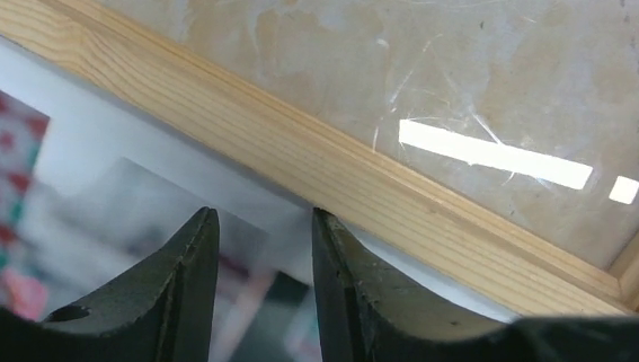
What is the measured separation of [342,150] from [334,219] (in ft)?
0.075

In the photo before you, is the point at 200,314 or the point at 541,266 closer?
the point at 200,314

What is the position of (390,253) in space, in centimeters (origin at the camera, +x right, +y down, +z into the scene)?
(2.2, 2.2, 15.6)

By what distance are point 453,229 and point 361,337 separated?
0.081m

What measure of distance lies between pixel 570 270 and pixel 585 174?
0.029 meters

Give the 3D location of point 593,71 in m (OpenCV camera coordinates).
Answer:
(0.076, -0.031, 0.144)

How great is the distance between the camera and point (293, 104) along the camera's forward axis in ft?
0.493

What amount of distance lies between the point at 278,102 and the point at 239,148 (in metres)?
0.019

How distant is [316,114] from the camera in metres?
0.150

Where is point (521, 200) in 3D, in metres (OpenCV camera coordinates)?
(0.060, 0.006, 0.153)

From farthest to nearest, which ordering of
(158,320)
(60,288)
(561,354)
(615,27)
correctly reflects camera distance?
1. (60,288)
2. (615,27)
3. (158,320)
4. (561,354)

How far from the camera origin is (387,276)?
97 mm

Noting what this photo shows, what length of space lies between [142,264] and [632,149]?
5.42 inches

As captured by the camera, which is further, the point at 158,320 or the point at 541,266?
the point at 541,266

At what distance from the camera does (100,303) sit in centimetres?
7.6

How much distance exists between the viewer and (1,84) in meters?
0.149

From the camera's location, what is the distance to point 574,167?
0.150 metres

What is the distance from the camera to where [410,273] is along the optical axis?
157mm

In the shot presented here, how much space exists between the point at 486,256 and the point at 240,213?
0.248ft

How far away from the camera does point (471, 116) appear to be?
149 mm

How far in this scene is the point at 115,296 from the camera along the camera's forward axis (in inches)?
3.18

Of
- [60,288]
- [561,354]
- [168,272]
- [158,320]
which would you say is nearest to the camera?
[561,354]

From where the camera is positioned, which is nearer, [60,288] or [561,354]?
[561,354]
